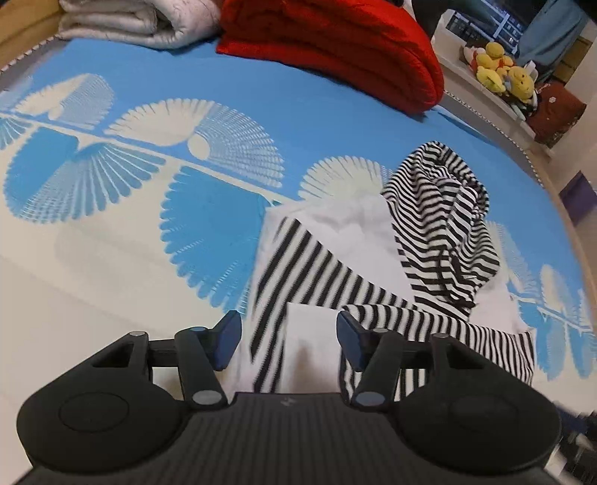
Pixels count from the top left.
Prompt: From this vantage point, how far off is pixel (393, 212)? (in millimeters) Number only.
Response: 363

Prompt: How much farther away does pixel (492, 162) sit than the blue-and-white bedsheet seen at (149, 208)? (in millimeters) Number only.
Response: 401

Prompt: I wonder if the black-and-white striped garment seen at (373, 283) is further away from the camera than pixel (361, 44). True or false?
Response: False.

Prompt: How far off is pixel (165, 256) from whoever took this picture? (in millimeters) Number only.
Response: 256

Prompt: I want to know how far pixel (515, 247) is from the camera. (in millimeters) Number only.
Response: 475

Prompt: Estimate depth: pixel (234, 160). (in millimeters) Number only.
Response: 349

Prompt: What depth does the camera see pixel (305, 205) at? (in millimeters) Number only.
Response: 341

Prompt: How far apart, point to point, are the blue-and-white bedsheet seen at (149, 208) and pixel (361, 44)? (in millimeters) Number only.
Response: 550

